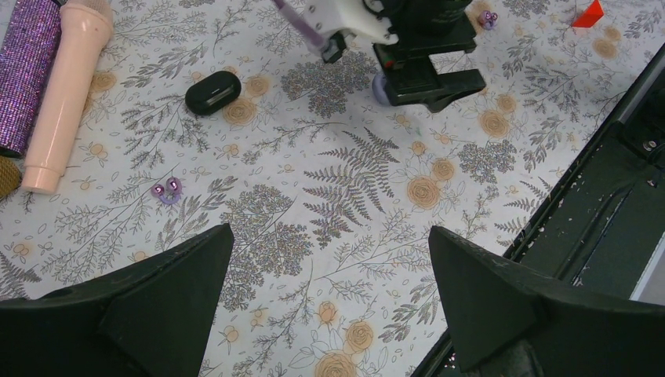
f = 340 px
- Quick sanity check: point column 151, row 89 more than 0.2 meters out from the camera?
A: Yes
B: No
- A
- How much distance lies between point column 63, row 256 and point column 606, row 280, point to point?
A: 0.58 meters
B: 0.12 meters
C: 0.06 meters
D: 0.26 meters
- A
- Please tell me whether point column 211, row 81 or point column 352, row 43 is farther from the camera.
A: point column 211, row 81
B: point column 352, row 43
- B
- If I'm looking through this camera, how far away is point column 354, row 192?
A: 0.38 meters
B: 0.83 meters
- A
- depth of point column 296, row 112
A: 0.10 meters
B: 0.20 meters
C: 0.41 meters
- C
